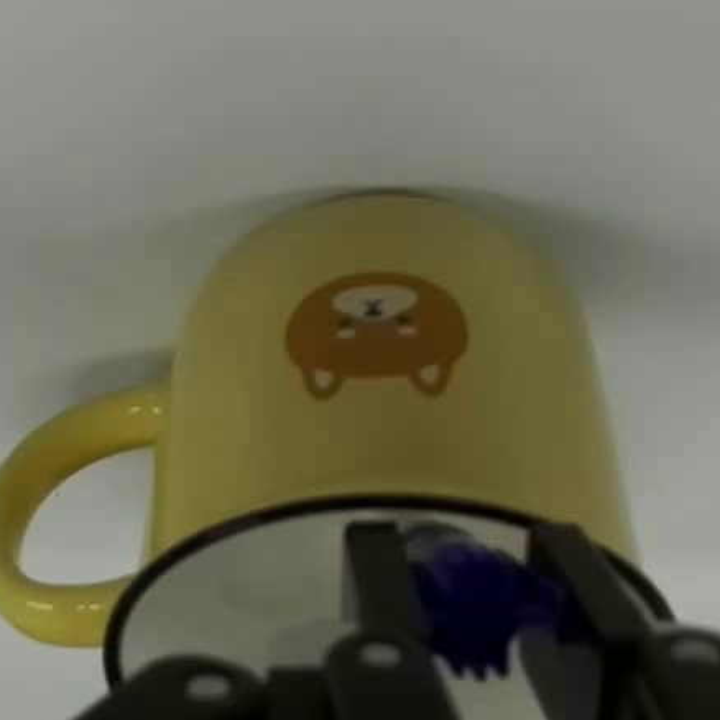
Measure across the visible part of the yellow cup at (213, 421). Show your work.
True size ~ 12.1 cm
Edges: (8, 455), (592, 360)
Apparent size = sqrt((592 - 8)**2 + (455 - 360)**2) = 592 px
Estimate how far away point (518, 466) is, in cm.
18.0
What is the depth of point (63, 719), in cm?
39.0
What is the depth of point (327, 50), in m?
0.212
